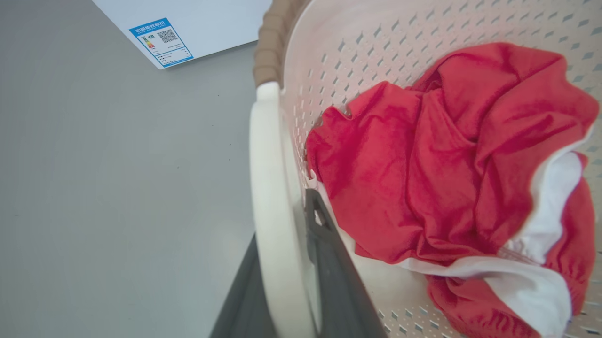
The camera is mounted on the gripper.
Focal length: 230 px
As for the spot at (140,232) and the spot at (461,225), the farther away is the spot at (140,232).
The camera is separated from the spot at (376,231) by 18.2cm.
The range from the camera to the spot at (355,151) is 18.5cm.
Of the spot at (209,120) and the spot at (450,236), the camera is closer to the spot at (450,236).
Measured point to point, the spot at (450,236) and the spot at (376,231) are 5.2cm apart.
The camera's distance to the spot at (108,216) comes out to 21.9cm.
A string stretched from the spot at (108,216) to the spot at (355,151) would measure 24.1cm.
